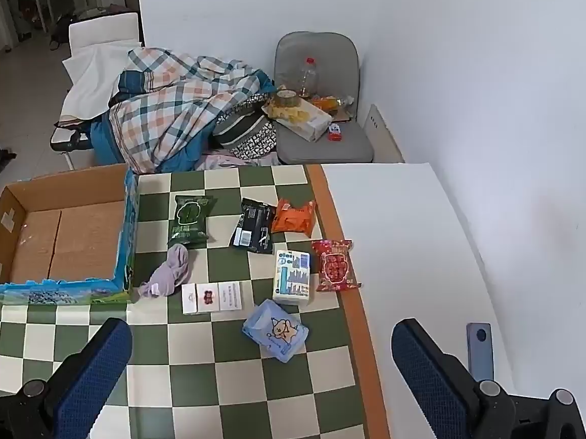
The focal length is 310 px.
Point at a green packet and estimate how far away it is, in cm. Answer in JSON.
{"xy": [188, 221], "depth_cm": 61.0}
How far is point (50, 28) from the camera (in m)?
2.902
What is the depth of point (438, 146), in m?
0.830
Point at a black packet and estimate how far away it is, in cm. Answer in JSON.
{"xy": [255, 226], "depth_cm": 63.8}
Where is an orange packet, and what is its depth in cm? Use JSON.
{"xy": [294, 217], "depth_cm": 63.8}
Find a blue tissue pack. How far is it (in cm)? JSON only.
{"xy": [276, 335], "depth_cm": 51.6}
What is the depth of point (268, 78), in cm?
130.7
